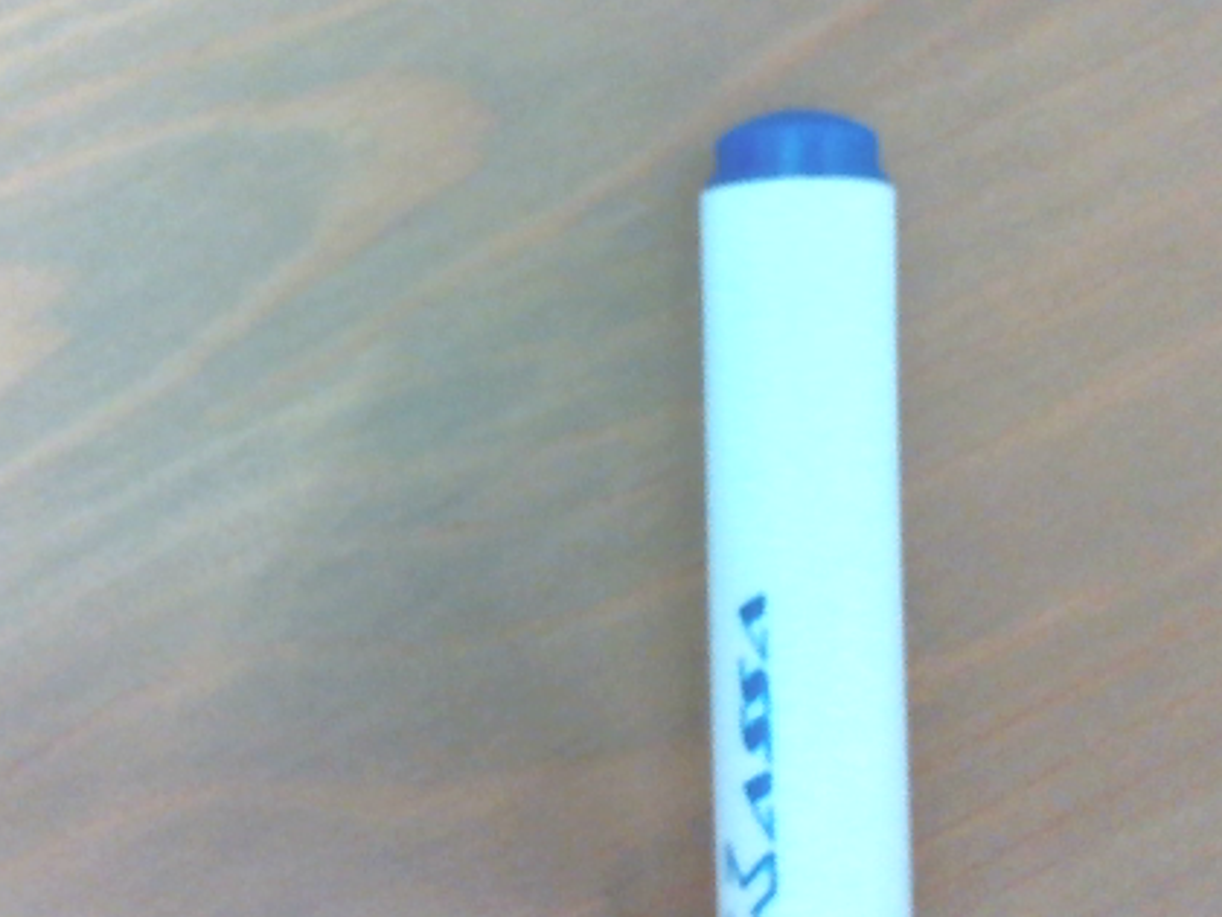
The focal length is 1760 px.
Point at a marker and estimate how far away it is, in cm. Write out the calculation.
Position in the image: (804, 598)
Endpoints: (709, 573), (904, 569)
Apparent size = √((904 - 709)² + (573 - 569)²) = 195 px
True size ≈ 1.4 cm
Depth = focal length × true size / apparent size = 1760 × 1.4 / 195 = 12.6 cm
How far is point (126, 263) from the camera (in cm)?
14.8
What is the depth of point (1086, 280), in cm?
15.0
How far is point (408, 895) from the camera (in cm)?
14.4
